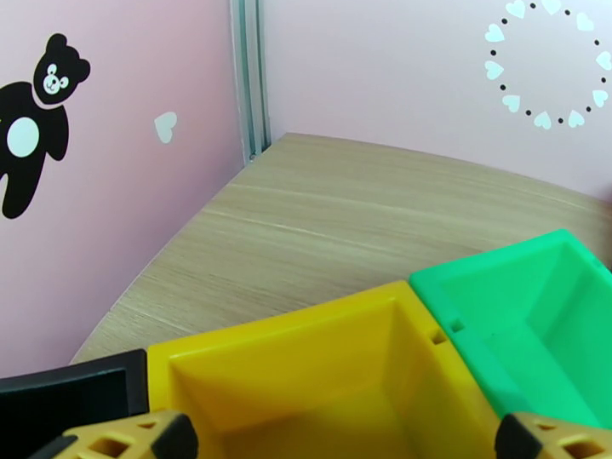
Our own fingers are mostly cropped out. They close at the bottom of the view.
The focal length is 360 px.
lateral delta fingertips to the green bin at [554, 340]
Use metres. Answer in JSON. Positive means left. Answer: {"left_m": -0.143}
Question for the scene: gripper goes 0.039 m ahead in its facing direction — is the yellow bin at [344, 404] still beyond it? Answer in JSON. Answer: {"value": true}
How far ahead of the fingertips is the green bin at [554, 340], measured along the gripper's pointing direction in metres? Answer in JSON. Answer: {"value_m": 0.102}
